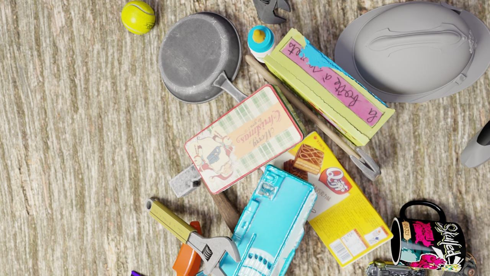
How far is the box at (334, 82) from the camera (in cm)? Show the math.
Edge pixels: (276, 45), (377, 131)
Real size parallel to the image plane ~ 23.3 cm
Size in the image = sqrt((377 - 276)**2 + (131 - 45)**2) = 133 px
Focal length ~ 350 px
Distance = focal length * real size / size in the image = 350 * 23.3 / 133 = 61.3 cm
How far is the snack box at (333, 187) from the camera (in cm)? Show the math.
Edge pixels: (293, 147), (369, 252)
Real size parallel to the image plane ~ 24.0 cm
Size in the image = sqrt((369 - 293)**2 + (252 - 147)**2) = 130 px
Distance = focal length * real size / size in the image = 350 * 24.0 / 130 = 64.6 cm
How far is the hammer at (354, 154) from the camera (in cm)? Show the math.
Edge pixels: (249, 54), (378, 177)
Real size parallel to the image plane ~ 32.7 cm
Size in the image = sqrt((378 - 249)**2 + (177 - 54)**2) = 178 px
Distance = focal length * real size / size in the image = 350 * 32.7 / 178 = 64.3 cm
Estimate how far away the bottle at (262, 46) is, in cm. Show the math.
Edge pixels: (261, 25), (261, 62)
Real size parallel to the image plane ~ 6.7 cm
Size in the image = 62 - 25 = 37 px
Distance = focal length * real size / size in the image = 350 * 6.7 / 37 = 63.4 cm
